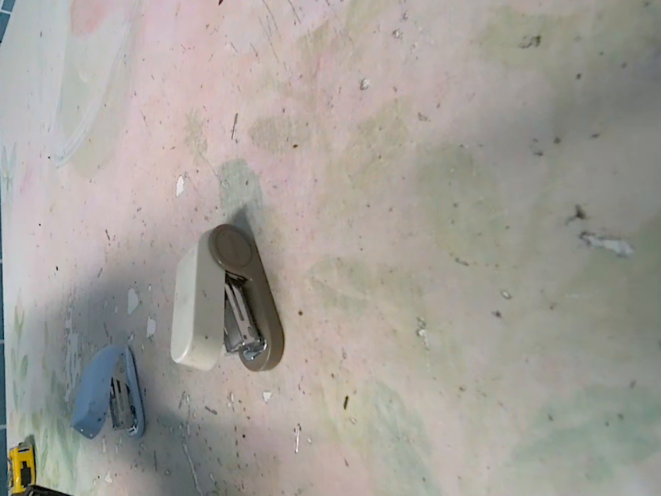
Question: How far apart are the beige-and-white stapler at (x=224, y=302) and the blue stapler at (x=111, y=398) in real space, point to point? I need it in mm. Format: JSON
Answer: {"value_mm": 161}

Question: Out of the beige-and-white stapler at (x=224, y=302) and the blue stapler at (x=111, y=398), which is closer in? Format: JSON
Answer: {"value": "beige-and-white stapler"}

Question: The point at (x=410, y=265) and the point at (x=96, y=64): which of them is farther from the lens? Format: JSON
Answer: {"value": "point at (x=96, y=64)"}

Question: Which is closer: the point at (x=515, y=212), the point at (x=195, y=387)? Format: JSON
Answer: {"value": "point at (x=515, y=212)"}

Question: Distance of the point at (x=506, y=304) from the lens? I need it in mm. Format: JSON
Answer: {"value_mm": 173}

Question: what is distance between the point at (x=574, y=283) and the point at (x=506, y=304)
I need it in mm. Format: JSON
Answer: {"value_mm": 19}

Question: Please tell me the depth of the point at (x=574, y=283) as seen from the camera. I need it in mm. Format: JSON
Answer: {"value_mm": 160}

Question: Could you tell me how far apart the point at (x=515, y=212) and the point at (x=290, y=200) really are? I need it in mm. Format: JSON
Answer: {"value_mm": 100}

